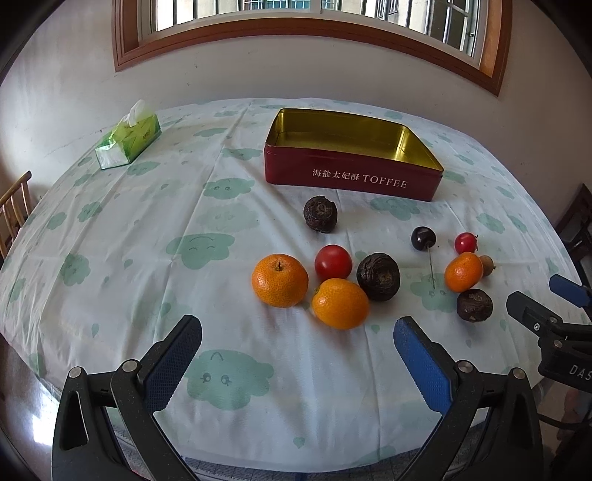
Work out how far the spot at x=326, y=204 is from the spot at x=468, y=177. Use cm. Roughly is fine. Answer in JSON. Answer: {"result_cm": 36}
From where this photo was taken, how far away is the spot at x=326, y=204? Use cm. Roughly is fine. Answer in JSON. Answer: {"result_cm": 22}
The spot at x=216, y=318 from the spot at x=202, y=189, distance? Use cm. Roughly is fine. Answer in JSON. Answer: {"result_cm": 17}
